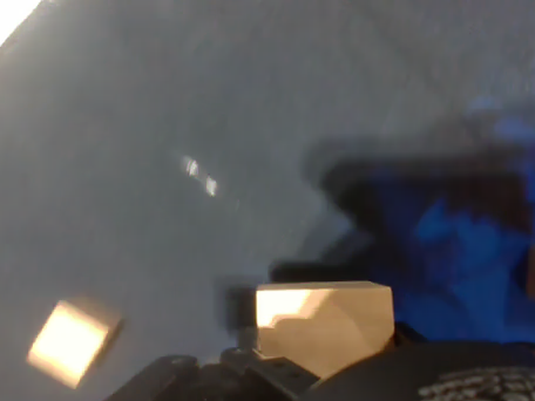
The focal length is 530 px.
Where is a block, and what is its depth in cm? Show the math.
Pixel: (80, 327)
Edge pixels: (51, 375), (94, 304)
Size in the image = sqrt((94 - 51)**2 + (375 - 304)**2) = 83 px
Actual size ~ 5.9 cm
Depth = focal length * actual size / size in the image = 530 * 5.9 / 83 = 37.7 cm
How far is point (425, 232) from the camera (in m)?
0.334
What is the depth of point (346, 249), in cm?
33.9
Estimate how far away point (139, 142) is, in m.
0.343
